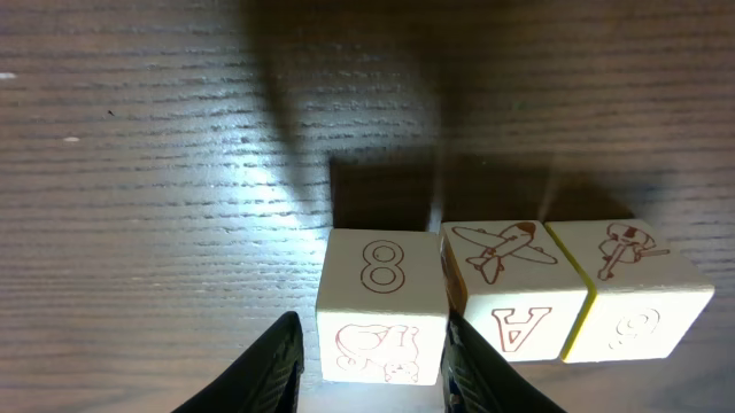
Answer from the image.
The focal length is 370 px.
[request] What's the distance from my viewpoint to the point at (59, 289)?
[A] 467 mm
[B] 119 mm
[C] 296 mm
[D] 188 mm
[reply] [B]
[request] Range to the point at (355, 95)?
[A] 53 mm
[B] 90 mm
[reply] [B]
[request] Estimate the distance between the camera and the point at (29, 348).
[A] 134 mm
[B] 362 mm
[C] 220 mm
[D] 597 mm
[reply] [A]
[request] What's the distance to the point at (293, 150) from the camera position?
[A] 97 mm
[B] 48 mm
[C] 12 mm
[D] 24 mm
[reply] [A]
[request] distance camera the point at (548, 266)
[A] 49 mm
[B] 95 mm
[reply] [B]
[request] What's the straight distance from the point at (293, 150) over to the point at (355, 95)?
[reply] 22 mm
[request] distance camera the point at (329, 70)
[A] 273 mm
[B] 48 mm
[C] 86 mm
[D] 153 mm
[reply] [C]
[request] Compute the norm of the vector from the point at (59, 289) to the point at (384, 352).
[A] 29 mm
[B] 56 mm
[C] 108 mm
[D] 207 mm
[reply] [C]
